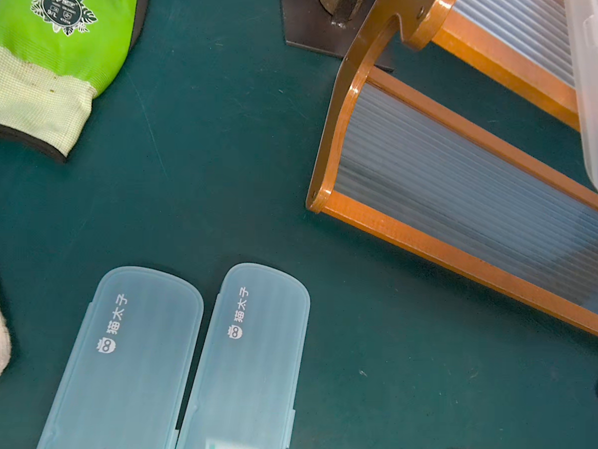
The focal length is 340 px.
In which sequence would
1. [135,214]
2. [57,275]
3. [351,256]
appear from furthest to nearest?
[351,256] > [135,214] > [57,275]

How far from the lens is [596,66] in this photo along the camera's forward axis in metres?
0.23

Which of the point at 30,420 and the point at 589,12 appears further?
the point at 589,12

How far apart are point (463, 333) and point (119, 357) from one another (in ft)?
0.99

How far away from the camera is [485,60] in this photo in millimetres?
215

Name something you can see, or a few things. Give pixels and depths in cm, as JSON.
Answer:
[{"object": "worktop", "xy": [377, 410], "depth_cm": 26.8}]

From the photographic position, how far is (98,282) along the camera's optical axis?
0.23m

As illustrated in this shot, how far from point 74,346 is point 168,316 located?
0.191 feet

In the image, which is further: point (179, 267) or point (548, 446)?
point (548, 446)

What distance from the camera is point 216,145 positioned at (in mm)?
303

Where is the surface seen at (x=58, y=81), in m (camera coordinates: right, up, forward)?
(-0.185, 0.101, 0.260)

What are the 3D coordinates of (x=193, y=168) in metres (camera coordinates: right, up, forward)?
(-0.091, 0.042, 0.287)

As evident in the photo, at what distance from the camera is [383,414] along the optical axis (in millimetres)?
269

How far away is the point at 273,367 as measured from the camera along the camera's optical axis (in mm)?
239

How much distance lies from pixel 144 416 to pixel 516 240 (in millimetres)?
397

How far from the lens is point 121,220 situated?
0.25 meters

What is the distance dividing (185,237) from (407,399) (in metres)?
0.23

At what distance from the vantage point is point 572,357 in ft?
1.20
